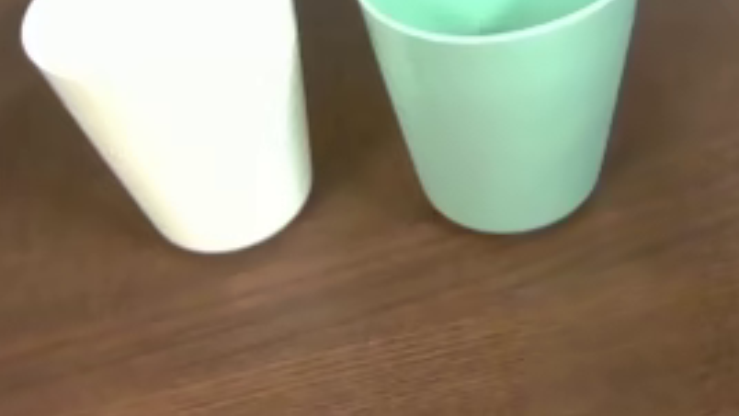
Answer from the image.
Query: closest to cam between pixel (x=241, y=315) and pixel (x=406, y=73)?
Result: Pixel (x=406, y=73)
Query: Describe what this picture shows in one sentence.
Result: A white cup and a light green cup stand side by side on a brown wooden surface, with the tops of both partly cut off by the edge of the photo.
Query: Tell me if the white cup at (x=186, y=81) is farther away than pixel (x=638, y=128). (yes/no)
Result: No
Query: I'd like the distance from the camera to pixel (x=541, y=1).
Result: 28.4 cm
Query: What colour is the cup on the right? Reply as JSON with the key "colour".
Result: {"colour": "light green"}
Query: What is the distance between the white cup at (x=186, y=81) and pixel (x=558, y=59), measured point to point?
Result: 9.5 cm
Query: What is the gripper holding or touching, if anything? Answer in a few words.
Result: Nothing that can be seen
